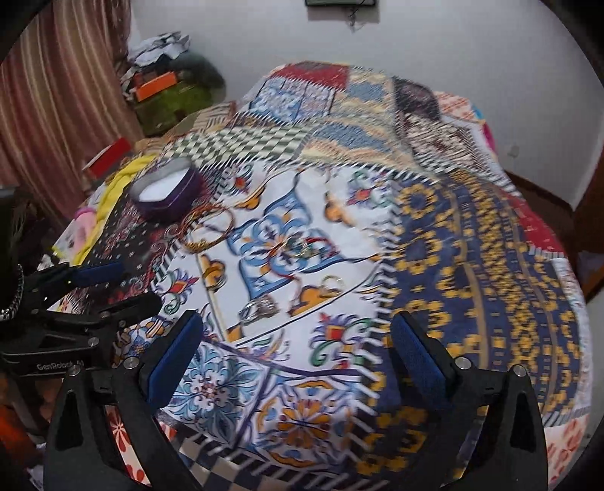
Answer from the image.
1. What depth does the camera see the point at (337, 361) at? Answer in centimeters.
13 cm.
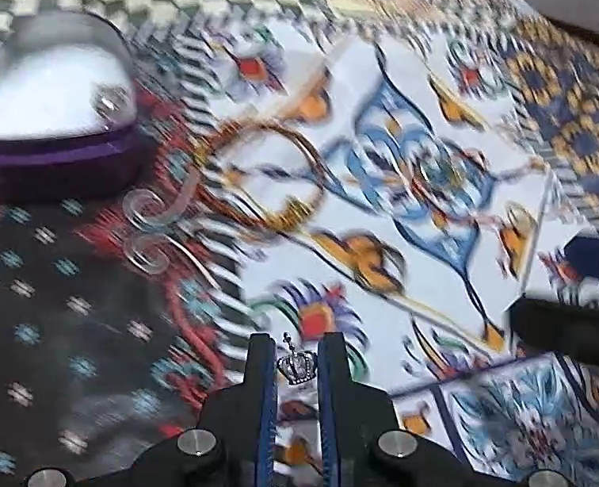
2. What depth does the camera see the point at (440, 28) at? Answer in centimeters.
28 cm.
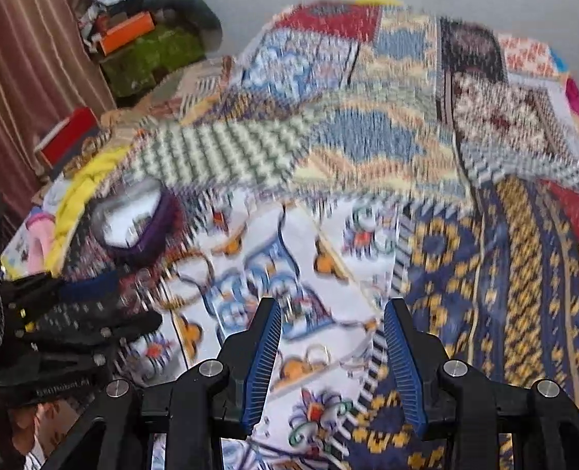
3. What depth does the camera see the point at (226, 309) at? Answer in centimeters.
25 cm.
